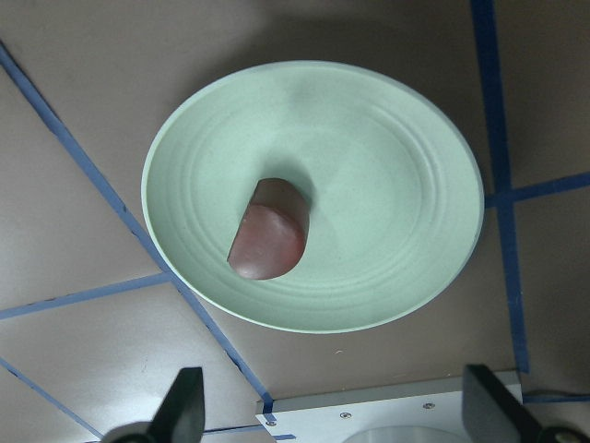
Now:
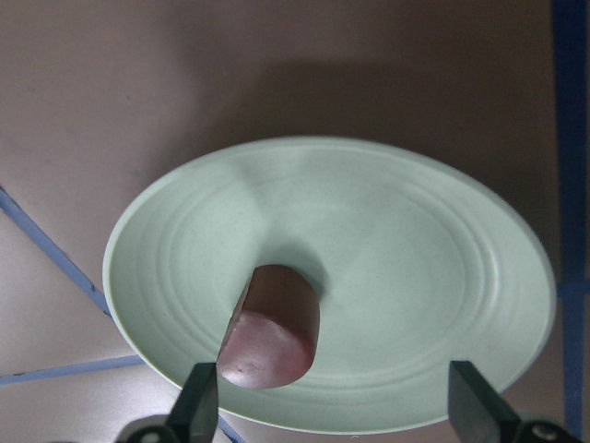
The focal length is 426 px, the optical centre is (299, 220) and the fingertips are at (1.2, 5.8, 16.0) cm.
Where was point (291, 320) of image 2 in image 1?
[288, 212]
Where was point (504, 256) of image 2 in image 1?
[447, 166]
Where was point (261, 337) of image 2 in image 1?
[264, 227]
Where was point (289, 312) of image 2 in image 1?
[287, 207]
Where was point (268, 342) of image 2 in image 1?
[270, 231]
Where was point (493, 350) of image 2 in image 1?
[444, 250]
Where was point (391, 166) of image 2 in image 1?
[361, 91]
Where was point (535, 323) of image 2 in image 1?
[472, 223]
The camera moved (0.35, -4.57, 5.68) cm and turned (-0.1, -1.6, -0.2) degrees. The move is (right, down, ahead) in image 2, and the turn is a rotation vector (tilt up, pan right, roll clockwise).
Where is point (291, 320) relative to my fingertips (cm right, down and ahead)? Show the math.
Match in image 1: (288, 212)
Lens distortion: small
Corrected for the turn = (288, 212) rotated by (0.1, 1.6, 0.2) degrees = (300, 211)
Shift in y = 211 − 320 = -109 px
Pixels from centre = 211 − 220 = -9 px
Depth = (focal length × move down − pixels from centre × move ahead) / shift = (426 × (-4.57) − (-9) × 5.68) / (-109) = (-1946.82 − (-51.12)) / (-109) = -1895.7 / (-109) = 17.4 cm
Right of the camera = (x − centre x) × depth / focal length = (291 − 299) × 17.4 / 426 = -0.3 cm
Down from the camera = (y − centre y) × depth / focal length = (320 − 220) × 17.4 / 426 = 4.1 cm
From the fingertips = (right, down, depth) − fingertips = (-0.3, 4.1, 17.4) − (1.2, 5.8, 16.0) = (-1.5, -1.7, 1.4) cm
If I closed now, would that point be between the fingertips? no
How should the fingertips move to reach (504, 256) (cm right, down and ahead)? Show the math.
Match in image 1: (447, 166)
Lens distortion: small
Corrected for the turn = (447, 166) rotated by (0.1, 1.6, 0.2) degrees = (461, 165)
Shift in y = 165 − 256 = -91 px
Pixels from centre = 165 − 220 = -55 px
Depth = (focal length × move down − pixels from centre × move ahead) / shift = (426 × (-4.57) − (-55) × 5.68) / (-91) = (-1946.82 − (-312.4)) / (-91) = -1634.42 / (-91) = 18.0 cm
Right of the camera = (x − centre x) × depth / focal length = (504 − 299) × 18.0 / 426 = 8.7 cm
Down from the camera = (y − centre y) × depth / focal length = (256 − 220) × 18.0 / 426 = 1.5 cm
From the fingertips = (right, down, depth) − fingertips = (8.7, 1.5, 18.0) − (1.2, 5.8, 16.0) = (7.5, -4.3, 2.0) cm
If I closed now, would that point be between the fingertips? no
